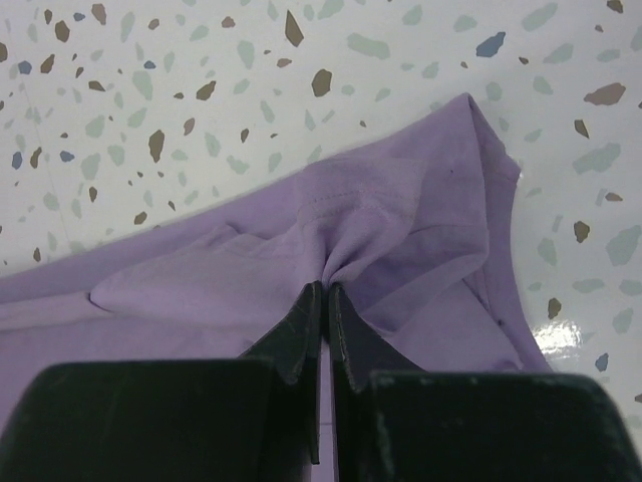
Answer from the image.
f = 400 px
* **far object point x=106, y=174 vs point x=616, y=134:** Point x=106, y=174.
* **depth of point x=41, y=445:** 3 centimetres.
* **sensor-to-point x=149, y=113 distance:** 31 centimetres.
